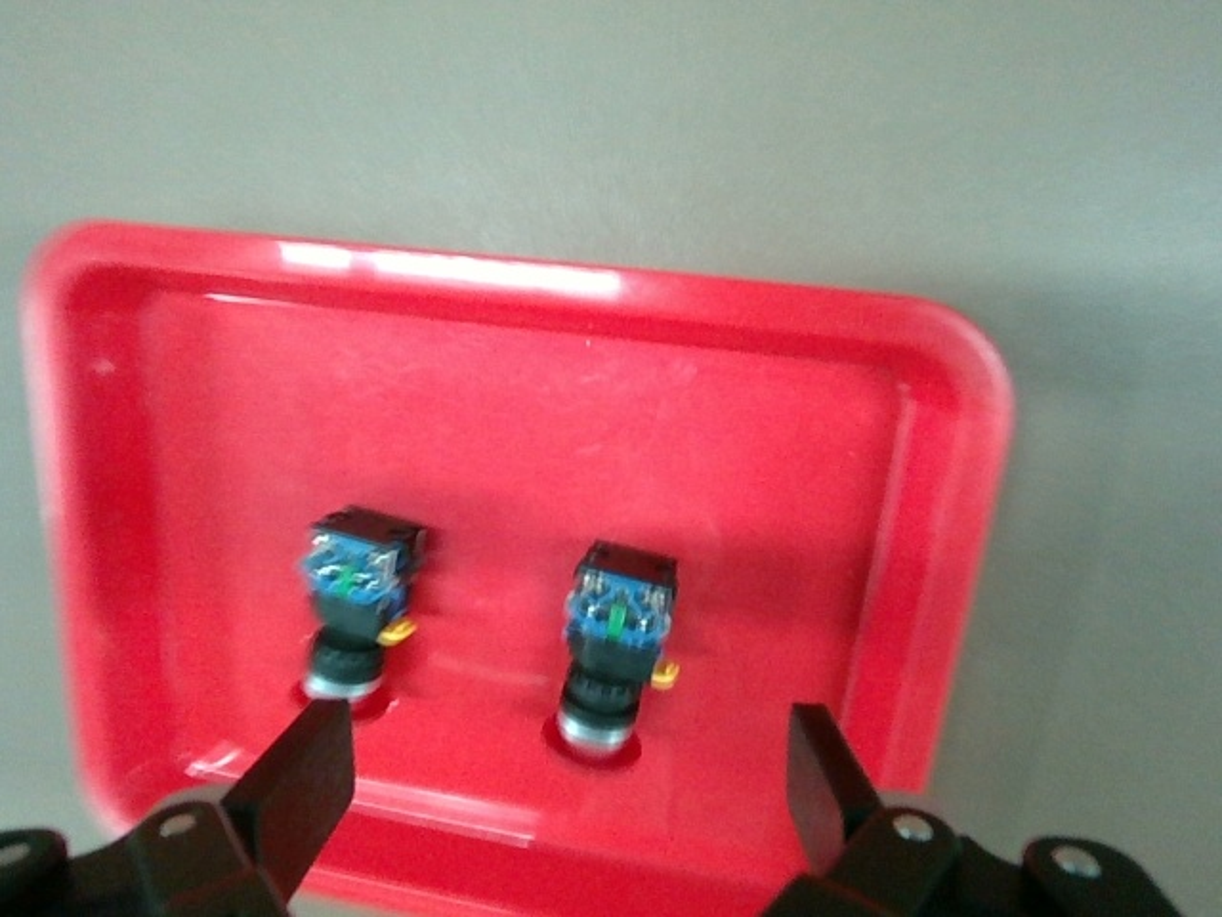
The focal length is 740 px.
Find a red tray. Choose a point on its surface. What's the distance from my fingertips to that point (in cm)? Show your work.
Where the fingertips would meet: pixel (570, 746), depth ≈ 16.4 cm
Red tray: pixel (764, 440), depth ≈ 26.3 cm
Ahead = object depth − fingertip depth = 26.3 − 16.4 = 9.9 cm
Right of the fingertips ≈ 6.3 cm
Down from the fingertips ≈ -7.2 cm
Distance = √(ahead² + right² + down²) = √(9.9² + 6.3² + (-7.2)²) = 13.8 cm
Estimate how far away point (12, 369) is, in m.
0.303
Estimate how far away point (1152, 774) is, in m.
0.274
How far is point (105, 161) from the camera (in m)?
0.275
